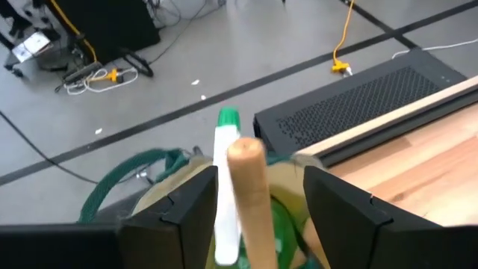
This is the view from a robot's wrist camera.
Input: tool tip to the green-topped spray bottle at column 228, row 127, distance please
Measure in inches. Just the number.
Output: 2.4
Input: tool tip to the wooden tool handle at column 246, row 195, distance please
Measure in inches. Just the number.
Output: 0.4
